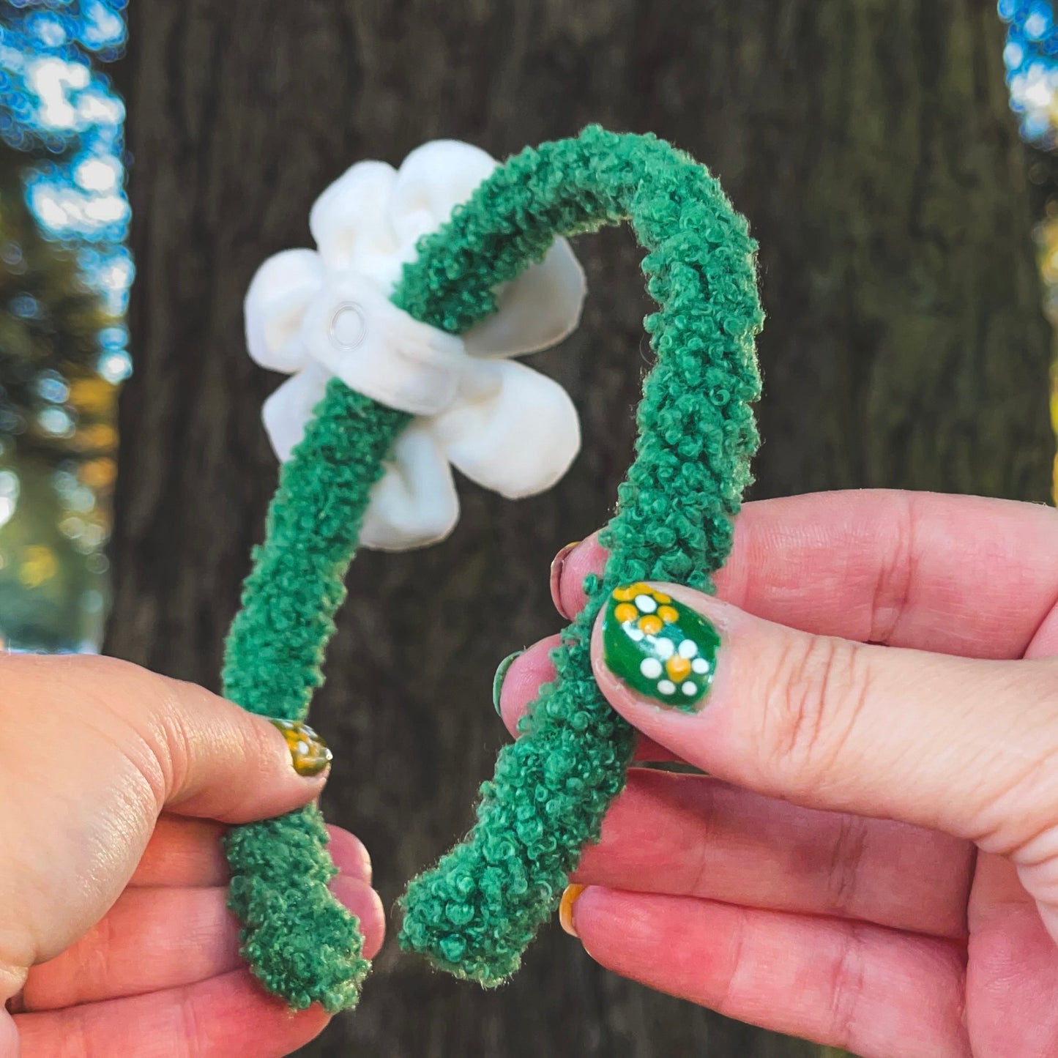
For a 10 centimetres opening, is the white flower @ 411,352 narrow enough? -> Yep
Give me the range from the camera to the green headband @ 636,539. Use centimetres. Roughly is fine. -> 19 centimetres
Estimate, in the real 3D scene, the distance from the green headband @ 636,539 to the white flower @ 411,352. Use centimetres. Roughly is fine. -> 6 centimetres
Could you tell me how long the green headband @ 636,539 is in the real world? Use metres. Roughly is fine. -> 0.13 metres
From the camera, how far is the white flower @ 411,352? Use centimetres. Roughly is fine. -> 23 centimetres
